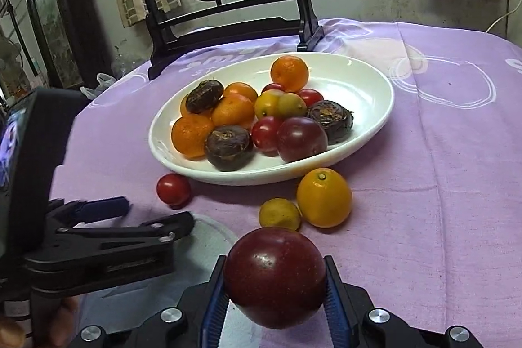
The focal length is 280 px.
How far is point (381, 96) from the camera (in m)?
0.251
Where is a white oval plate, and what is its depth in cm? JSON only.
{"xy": [345, 81], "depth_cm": 30.3}
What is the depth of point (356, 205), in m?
0.195
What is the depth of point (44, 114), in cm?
9.1
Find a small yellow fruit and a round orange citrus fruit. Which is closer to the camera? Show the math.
Small yellow fruit: at (278, 212), depth: about 17.7 cm
Round orange citrus fruit: at (288, 70), depth: about 29.5 cm
Depths: 17.7 < 29.5
Answer: small yellow fruit
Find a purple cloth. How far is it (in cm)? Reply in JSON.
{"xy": [493, 216], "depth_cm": 15.6}
